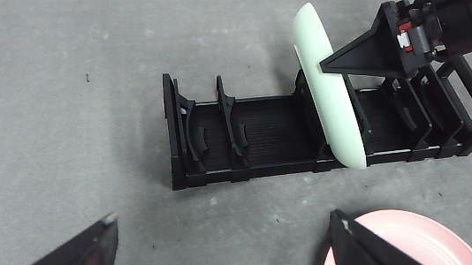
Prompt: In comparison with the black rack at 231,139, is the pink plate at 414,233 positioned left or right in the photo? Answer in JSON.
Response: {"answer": "right"}

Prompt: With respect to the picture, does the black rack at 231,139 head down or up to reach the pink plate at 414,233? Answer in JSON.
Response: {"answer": "down"}

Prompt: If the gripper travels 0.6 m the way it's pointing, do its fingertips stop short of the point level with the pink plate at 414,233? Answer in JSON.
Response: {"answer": false}

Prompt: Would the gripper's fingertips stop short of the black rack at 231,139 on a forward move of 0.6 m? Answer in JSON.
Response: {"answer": false}

